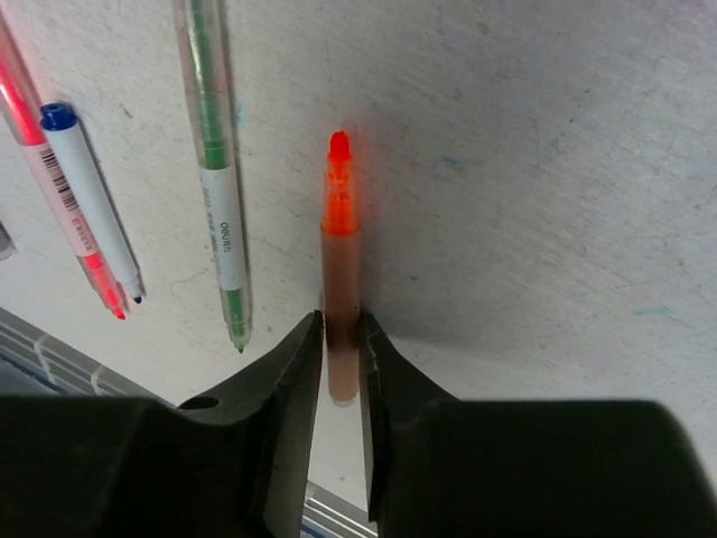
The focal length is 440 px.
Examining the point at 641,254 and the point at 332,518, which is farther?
the point at 332,518

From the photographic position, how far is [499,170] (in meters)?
0.10

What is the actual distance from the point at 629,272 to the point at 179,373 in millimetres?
218

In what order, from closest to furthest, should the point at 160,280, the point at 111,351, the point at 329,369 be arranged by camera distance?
1. the point at 329,369
2. the point at 160,280
3. the point at 111,351

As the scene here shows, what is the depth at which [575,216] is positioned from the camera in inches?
3.85

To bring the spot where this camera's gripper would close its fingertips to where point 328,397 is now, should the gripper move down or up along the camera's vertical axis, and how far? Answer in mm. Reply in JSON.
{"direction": "down", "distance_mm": 37}

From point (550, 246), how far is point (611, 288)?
0.02m

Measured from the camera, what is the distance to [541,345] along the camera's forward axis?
5.00 inches

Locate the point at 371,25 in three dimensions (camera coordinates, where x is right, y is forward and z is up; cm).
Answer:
(0.3, 8.7, 5.0)

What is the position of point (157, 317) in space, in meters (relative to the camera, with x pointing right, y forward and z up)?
(-0.094, 0.205, -0.020)

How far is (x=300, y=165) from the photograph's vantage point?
0.12 metres

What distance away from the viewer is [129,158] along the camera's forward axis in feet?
0.46

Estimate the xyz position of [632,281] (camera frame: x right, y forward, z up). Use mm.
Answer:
(65, 103, -1)

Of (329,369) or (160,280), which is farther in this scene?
(160,280)

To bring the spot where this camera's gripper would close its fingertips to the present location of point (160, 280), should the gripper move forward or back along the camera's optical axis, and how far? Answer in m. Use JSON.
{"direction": "forward", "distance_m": 0.032}

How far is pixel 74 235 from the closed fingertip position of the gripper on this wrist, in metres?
0.11

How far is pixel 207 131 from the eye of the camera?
10.9 cm

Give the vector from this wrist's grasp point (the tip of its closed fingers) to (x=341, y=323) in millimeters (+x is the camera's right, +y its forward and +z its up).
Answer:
(1, -9, 1)

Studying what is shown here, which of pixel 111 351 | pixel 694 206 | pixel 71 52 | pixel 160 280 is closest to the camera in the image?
pixel 694 206

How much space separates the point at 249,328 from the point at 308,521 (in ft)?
0.75

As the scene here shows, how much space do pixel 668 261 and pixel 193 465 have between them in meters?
0.10

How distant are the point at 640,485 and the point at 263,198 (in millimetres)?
116

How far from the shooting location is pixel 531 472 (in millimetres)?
32

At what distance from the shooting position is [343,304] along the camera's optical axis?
136 mm

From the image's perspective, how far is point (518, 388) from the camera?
143 mm

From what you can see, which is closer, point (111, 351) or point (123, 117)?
point (123, 117)

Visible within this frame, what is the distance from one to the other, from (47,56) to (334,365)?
0.13m
